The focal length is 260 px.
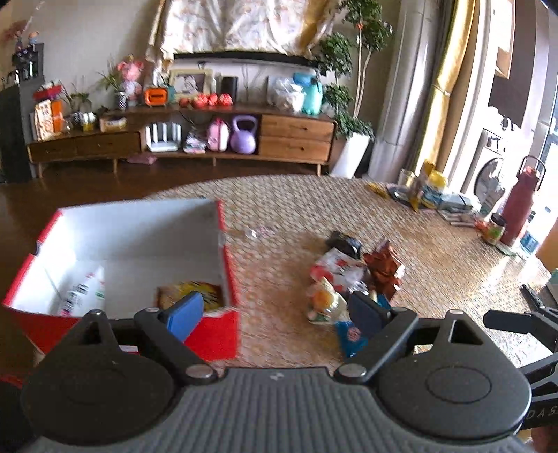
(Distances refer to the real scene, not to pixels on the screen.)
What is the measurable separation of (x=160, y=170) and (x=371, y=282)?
71.55 inches

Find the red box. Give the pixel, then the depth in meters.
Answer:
(223,328), 0.239 meters

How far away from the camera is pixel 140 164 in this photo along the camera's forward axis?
6.100ft

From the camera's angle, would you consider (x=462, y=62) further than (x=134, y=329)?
Yes

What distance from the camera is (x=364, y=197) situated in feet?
2.318

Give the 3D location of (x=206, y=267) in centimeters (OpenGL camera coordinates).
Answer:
(-11.4, -5.8, -41.5)

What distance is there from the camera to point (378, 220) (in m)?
0.616

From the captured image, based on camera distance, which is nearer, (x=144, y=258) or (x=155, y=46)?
(x=144, y=258)

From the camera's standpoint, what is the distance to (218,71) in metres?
1.676

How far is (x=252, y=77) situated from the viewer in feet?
5.724

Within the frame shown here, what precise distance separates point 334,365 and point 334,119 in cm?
172.2

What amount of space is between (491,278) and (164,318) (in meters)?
0.686

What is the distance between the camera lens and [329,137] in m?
1.729

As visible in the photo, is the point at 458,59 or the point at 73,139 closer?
the point at 458,59

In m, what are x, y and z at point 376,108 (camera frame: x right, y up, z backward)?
(0.779, 0.962, -1.775)

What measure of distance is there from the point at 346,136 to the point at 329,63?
54.9cm

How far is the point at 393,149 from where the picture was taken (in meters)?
1.732

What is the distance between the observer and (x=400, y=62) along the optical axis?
1413 mm
